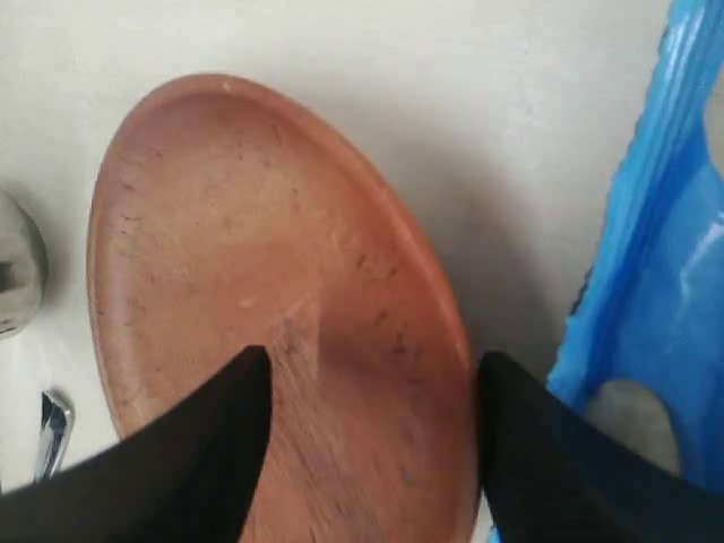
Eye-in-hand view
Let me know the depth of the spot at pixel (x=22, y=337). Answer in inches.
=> 9.8
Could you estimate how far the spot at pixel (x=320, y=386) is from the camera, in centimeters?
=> 14.0
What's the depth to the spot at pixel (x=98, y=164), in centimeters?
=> 19.8
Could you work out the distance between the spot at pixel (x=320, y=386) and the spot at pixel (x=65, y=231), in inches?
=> 5.4
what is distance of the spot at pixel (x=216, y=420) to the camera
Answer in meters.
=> 0.084
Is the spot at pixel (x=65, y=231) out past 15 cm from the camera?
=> yes
